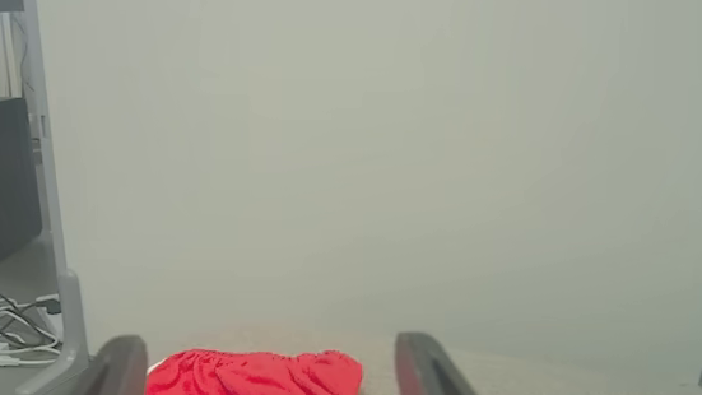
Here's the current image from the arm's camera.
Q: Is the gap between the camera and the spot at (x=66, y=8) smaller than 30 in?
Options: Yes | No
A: No
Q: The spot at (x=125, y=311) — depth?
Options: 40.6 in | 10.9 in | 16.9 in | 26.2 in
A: 40.6 in
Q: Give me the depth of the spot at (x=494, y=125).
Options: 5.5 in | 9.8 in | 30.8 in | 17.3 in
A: 30.8 in
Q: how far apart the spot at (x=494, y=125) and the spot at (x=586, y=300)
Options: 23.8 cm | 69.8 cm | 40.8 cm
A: 23.8 cm
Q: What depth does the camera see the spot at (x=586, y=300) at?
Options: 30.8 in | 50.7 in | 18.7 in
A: 30.8 in
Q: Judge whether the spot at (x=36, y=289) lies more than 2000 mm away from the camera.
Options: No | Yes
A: No
